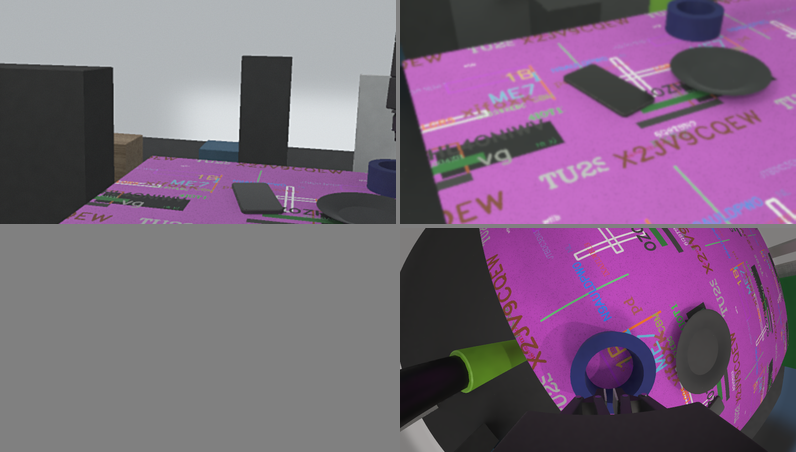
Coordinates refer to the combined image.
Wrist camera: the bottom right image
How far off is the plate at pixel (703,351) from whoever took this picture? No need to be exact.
23 centimeters.
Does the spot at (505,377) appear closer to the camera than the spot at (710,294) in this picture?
No.
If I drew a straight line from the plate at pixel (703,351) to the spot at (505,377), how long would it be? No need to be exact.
140 centimeters.
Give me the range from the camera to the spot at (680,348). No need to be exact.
21 centimeters.
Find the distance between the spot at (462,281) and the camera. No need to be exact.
99 centimeters.
